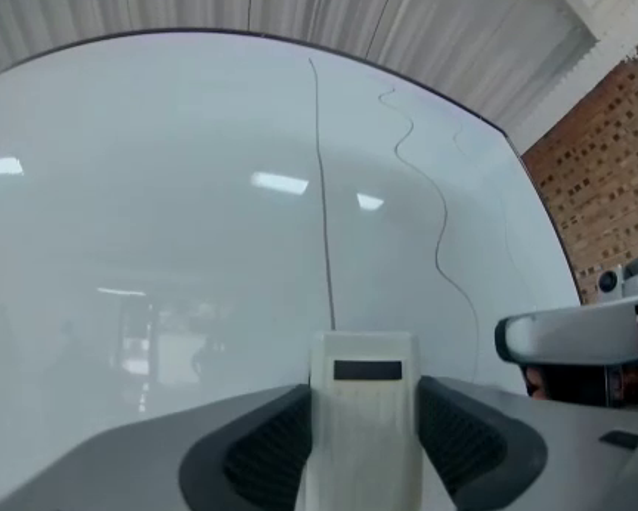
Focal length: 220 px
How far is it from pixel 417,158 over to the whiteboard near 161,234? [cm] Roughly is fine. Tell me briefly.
Pixel 417,158 and the whiteboard near 161,234 are 29 centimeters apart.

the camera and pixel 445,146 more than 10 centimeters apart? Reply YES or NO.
YES

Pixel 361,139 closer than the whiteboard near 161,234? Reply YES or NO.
NO

